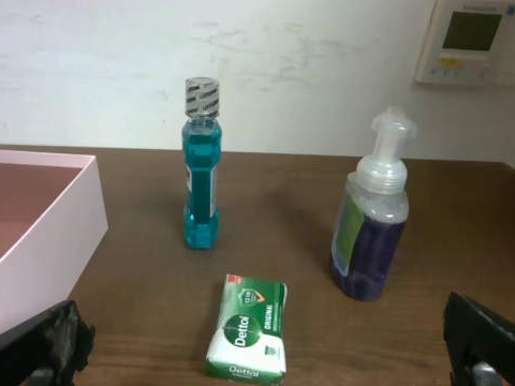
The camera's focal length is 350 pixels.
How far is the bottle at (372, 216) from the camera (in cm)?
32.1
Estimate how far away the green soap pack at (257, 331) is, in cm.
26.0
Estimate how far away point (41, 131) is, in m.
0.60
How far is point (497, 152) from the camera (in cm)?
66.3
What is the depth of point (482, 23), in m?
0.53
